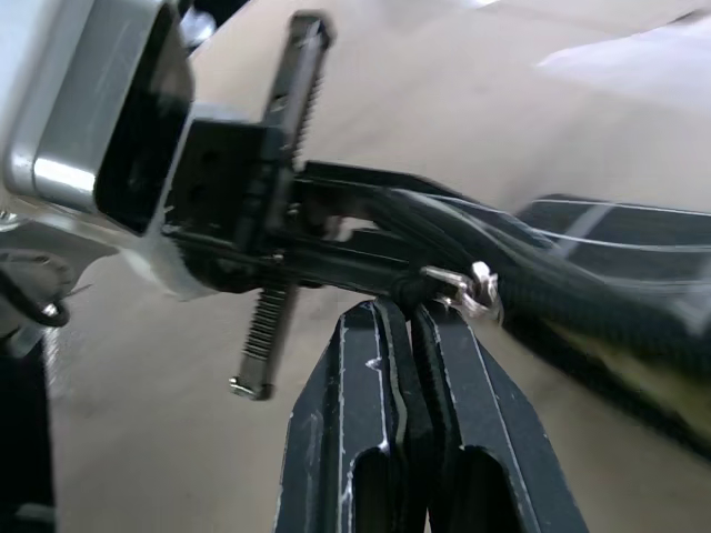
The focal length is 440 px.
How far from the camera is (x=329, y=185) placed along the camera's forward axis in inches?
4.62

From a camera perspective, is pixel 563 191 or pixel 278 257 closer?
pixel 278 257

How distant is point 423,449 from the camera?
0.060 metres

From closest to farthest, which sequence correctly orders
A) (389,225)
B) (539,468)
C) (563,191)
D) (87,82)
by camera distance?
(539,468), (87,82), (389,225), (563,191)

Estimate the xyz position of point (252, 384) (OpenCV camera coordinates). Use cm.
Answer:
(-2.9, 3.5, 13.0)

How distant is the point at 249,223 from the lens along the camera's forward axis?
119mm

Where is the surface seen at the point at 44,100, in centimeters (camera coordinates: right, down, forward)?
(-5.5, -3.0, 7.8)

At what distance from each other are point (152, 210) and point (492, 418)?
95mm

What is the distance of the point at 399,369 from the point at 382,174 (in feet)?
0.207

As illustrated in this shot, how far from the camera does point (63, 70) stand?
7.8 cm

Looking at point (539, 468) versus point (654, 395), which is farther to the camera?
point (654, 395)

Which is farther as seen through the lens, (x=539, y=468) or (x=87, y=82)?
(x=87, y=82)

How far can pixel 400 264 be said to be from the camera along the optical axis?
10.5 centimetres

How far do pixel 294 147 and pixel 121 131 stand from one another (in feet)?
0.161

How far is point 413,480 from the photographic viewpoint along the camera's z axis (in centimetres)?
6.0

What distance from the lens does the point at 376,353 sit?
0.070m

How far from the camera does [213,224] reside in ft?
0.389

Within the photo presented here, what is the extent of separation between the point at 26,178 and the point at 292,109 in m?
0.068

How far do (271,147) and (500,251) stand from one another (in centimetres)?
6.6

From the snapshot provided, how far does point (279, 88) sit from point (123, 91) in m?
0.052

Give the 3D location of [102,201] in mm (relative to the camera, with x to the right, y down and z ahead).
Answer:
(-49, -13, 86)

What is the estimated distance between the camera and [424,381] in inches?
2.71

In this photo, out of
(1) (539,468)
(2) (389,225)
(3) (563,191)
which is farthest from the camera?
(3) (563,191)
